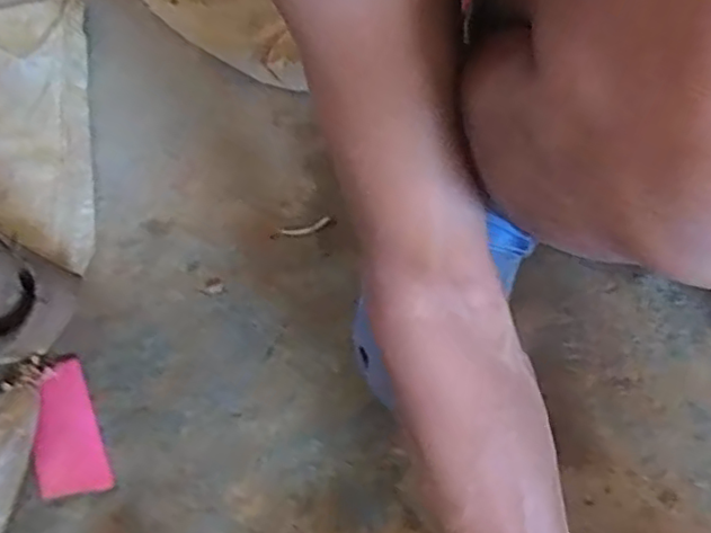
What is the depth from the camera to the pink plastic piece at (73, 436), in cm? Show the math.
Opposite edges: (56, 362), (94, 492)
Physical size parallel to the image plane: about 10.3 cm
Size in the image = sqrt((94 - 56)^2 + (492 - 362)^2) = 135 px
Focal length: about 670 px
Depth = focal length * physical size / size in the image = 670 * 10.3 / 135 = 51.1 cm
